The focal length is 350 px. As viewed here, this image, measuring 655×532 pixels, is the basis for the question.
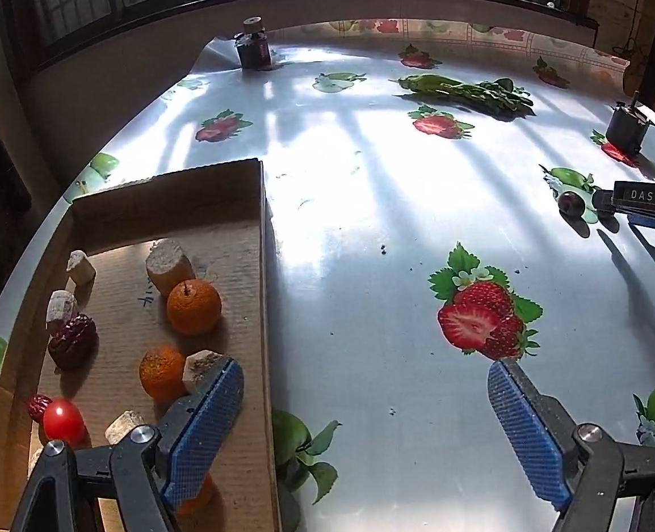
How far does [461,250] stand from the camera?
23.8 cm

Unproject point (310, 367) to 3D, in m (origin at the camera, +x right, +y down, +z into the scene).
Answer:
(-0.010, 0.058, 0.193)

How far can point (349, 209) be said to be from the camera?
0.28m

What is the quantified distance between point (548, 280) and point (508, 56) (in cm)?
52.9

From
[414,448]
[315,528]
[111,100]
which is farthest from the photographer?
[111,100]

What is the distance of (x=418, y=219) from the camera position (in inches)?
10.30

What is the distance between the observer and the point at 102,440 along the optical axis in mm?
161

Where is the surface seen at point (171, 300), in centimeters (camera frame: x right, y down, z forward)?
(-9.4, 2.1, 19.4)

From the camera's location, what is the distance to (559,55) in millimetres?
473

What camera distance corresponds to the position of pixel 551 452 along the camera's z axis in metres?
0.06

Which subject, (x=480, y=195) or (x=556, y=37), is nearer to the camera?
(x=480, y=195)

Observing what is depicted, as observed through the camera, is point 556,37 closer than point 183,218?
No

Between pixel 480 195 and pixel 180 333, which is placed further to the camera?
pixel 480 195

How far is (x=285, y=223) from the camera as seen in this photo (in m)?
0.27

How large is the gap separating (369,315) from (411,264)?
0.05 m

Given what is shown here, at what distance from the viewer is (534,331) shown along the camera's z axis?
0.627 feet

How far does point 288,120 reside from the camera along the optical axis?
1.268ft

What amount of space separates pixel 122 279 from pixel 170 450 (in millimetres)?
215

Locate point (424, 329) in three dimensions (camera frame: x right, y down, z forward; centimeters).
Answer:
(5.8, 3.8, 20.2)

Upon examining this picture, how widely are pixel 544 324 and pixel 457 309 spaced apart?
61 mm

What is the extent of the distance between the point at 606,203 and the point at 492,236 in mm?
116

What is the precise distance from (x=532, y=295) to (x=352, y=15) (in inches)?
46.48

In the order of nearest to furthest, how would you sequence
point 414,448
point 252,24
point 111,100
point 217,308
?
1. point 414,448
2. point 217,308
3. point 252,24
4. point 111,100
